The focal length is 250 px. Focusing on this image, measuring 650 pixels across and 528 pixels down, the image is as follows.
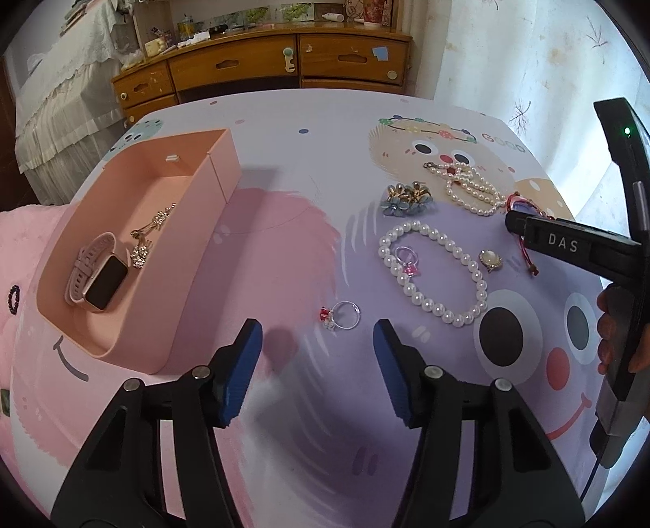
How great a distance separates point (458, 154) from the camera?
23.1cm

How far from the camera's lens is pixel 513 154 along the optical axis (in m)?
0.246

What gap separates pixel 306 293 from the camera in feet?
0.484

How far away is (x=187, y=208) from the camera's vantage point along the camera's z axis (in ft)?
0.445

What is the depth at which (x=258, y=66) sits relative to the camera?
2.117 ft

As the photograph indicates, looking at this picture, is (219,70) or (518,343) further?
(219,70)

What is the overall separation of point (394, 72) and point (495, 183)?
26.02 inches

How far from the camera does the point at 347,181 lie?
201mm

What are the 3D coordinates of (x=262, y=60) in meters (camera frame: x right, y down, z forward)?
(-0.187, -0.645, 0.628)

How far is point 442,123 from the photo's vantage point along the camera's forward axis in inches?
10.71

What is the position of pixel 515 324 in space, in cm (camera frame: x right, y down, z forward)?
(13.6, 4.8, 12.8)

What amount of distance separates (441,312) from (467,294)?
0.027 m

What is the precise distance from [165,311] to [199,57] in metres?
0.940

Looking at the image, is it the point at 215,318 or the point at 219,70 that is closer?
the point at 215,318

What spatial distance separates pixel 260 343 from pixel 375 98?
1.159ft

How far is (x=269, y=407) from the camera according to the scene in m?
0.111

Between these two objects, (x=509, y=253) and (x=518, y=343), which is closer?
(x=518, y=343)

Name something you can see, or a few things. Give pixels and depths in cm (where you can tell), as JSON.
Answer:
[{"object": "pink watch", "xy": [98, 278]}, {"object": "round-pearl bracelet", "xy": [433, 272]}, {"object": "wooden dresser", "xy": [260, 65], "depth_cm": 64.3}, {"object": "red stone", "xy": [325, 314], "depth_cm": 14.0}, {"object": "sparkly chain", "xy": [140, 254]}, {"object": "cartoon-printed cloth", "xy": [309, 134], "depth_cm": 24.5}]
